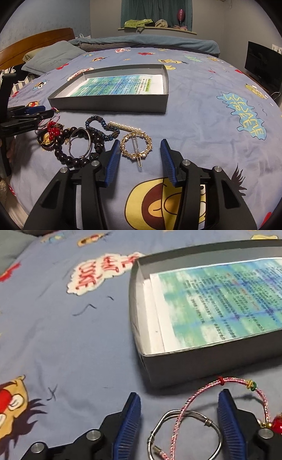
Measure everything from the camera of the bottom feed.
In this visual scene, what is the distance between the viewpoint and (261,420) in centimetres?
10.4

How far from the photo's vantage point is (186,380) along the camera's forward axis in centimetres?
13.7

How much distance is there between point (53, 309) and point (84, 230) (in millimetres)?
604

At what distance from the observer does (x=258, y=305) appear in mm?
183

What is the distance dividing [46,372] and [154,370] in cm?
12.2

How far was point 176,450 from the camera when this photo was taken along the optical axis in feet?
0.358

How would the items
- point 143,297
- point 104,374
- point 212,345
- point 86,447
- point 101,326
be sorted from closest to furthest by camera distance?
point 86,447 < point 212,345 < point 104,374 < point 101,326 < point 143,297

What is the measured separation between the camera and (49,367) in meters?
0.192

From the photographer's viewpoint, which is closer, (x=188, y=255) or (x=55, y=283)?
(x=188, y=255)

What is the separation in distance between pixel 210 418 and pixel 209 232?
441mm

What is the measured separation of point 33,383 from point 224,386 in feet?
0.584

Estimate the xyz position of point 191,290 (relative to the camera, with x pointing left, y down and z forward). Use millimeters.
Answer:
(-60, -67, 227)

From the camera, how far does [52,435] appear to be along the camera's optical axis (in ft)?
0.433

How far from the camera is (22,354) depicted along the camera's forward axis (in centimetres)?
21.7

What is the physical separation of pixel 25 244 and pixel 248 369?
3.513 feet

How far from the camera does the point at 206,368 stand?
130mm

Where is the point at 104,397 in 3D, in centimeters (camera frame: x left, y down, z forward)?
(3.0, 4.0, 15.1)

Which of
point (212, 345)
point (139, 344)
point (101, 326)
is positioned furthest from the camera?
point (101, 326)

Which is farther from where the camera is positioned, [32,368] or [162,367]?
[32,368]

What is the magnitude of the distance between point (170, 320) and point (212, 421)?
0.109m

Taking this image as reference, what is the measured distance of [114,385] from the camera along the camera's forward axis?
157 mm

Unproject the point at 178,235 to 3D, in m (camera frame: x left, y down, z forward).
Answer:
(-0.079, -0.262, 0.417)

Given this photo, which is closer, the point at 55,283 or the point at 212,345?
the point at 212,345
